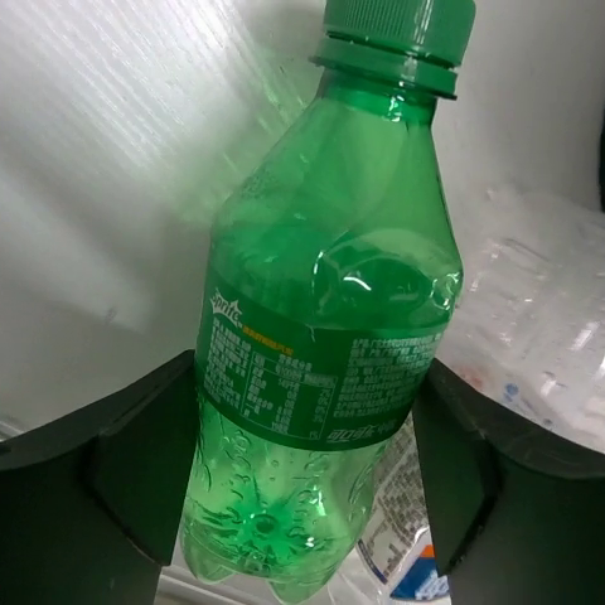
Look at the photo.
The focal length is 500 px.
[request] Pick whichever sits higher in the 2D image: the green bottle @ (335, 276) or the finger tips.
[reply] The green bottle @ (335, 276)
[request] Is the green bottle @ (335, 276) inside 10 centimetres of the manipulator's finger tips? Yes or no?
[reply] Yes
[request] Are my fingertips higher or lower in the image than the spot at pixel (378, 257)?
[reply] Lower
